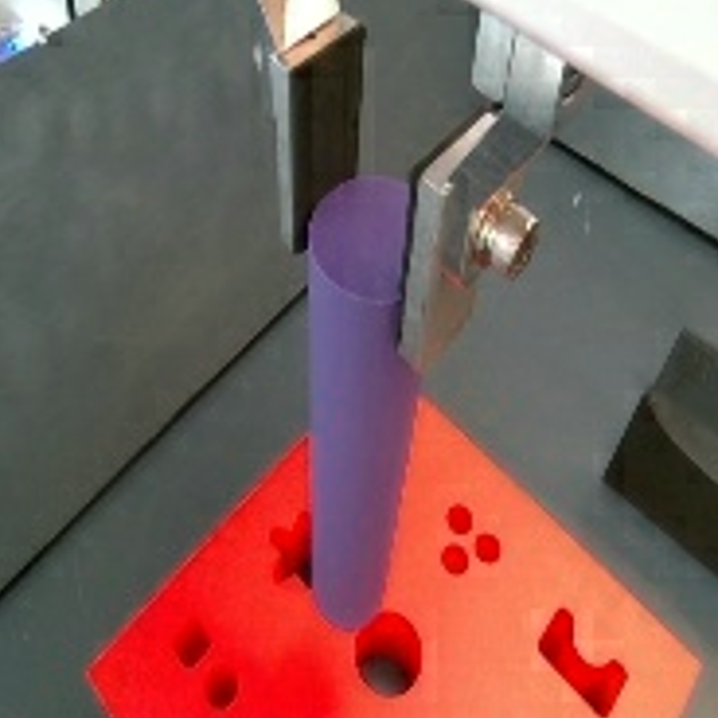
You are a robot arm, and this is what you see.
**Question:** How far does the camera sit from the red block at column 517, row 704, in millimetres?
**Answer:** I'd say 311 mm.

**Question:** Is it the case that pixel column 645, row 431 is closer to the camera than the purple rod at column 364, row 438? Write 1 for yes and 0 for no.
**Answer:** 0

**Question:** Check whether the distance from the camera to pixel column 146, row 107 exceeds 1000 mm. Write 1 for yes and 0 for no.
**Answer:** 0

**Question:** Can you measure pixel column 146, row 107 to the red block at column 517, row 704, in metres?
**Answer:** Estimated: 0.370 m.

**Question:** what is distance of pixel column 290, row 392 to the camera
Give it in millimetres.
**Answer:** Roughly 465 mm.

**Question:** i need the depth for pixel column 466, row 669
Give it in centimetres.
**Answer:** Roughly 31.9 cm from the viewpoint.

